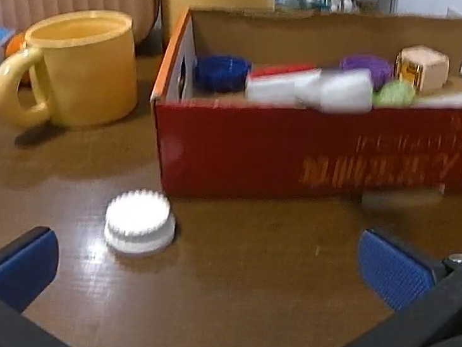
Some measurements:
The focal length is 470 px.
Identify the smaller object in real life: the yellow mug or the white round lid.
The white round lid

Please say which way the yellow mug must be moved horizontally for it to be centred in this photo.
Right

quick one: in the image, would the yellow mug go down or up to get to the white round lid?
Down

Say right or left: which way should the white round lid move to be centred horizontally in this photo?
Right

